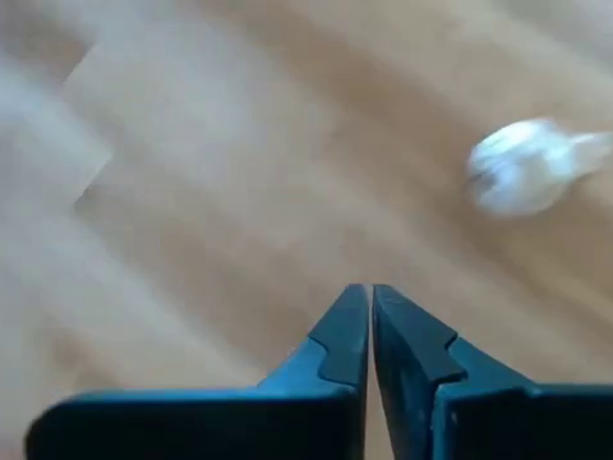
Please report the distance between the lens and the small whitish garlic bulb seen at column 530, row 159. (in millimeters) 166 mm
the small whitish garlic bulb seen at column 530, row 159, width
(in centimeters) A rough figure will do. 4 cm
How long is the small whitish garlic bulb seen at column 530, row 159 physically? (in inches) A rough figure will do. 3 in
